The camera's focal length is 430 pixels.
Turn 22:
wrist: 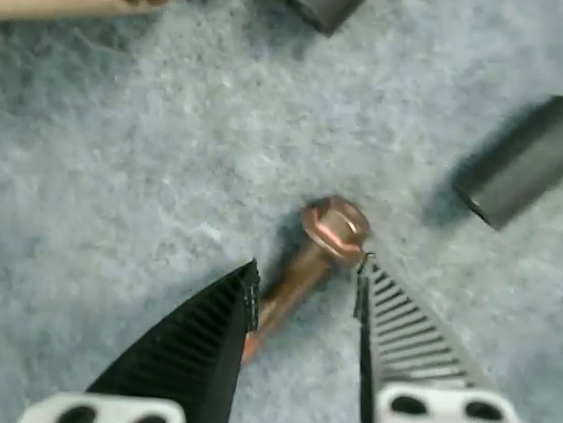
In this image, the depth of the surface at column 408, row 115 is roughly twelve centimetres.
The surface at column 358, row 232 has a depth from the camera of eleven centimetres.
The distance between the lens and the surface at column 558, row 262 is fourteen centimetres.
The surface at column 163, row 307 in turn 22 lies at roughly thirteen centimetres from the camera.
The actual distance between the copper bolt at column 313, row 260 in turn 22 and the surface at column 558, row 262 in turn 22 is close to eight centimetres.
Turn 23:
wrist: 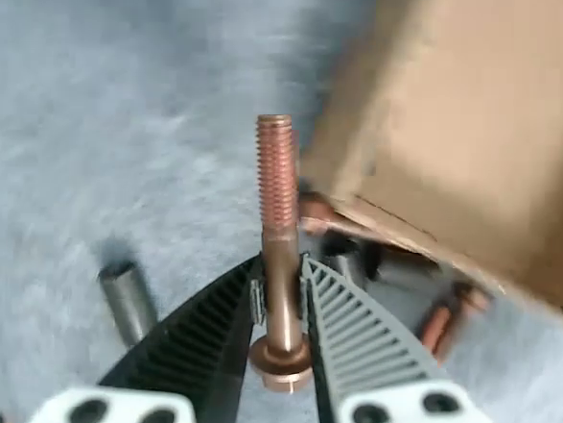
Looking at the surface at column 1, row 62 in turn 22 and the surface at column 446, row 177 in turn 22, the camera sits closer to the surface at column 1, row 62 in turn 22.
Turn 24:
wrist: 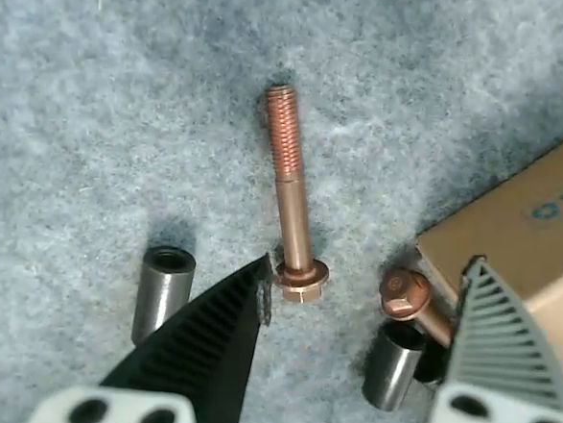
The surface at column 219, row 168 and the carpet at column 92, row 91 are four centimetres apart.
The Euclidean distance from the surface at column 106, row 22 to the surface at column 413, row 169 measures eleven centimetres.
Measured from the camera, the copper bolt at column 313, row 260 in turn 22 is twelve centimetres away.
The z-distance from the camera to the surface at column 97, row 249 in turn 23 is nineteen centimetres.
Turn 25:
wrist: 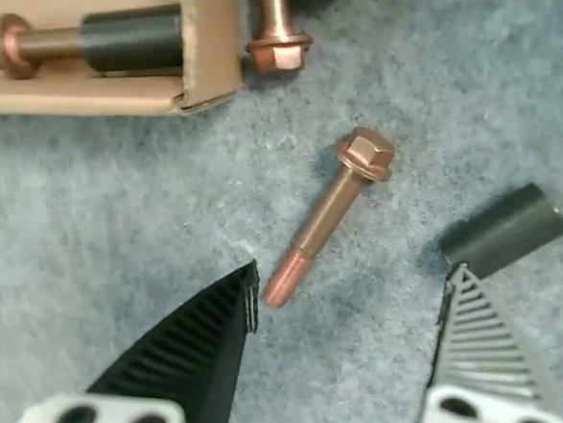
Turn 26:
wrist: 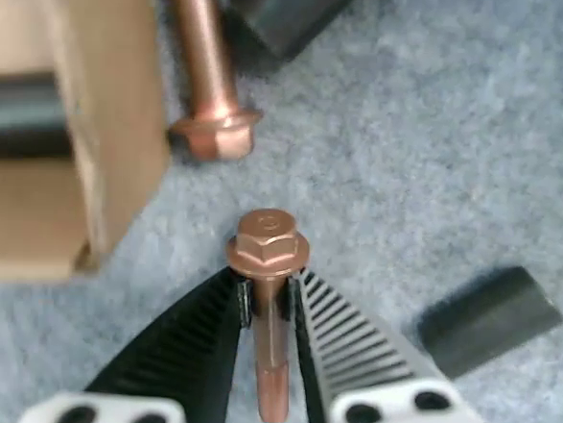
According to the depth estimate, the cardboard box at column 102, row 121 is seven centimetres from the camera.
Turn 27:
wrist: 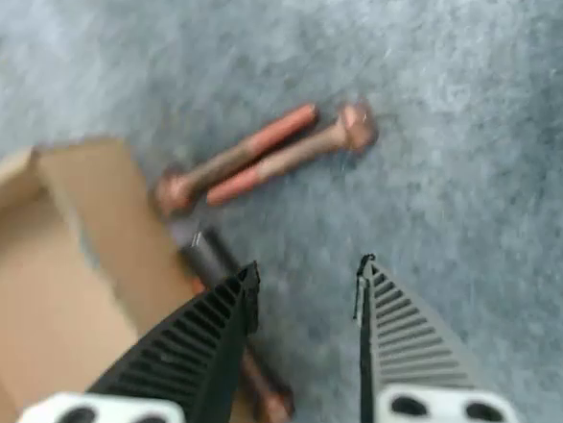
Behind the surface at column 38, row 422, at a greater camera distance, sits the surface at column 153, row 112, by twelve centimetres.
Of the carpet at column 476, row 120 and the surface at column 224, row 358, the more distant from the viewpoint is the carpet at column 476, row 120.
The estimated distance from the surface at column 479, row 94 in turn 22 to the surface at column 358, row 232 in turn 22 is five centimetres.
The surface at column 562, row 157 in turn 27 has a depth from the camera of fifteen centimetres.
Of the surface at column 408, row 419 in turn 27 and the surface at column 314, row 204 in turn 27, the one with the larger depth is the surface at column 314, row 204 in turn 27.
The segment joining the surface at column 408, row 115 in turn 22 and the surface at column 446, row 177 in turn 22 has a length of two centimetres.
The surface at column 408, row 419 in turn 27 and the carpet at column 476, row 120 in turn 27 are twelve centimetres apart.
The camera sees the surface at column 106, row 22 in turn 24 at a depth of twelve centimetres.
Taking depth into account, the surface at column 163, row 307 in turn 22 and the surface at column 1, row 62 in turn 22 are eight centimetres apart.
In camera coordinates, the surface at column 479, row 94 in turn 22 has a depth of twelve centimetres.
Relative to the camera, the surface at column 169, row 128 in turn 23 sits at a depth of eighteen centimetres.
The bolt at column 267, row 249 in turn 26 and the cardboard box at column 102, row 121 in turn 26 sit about five centimetres from each other.
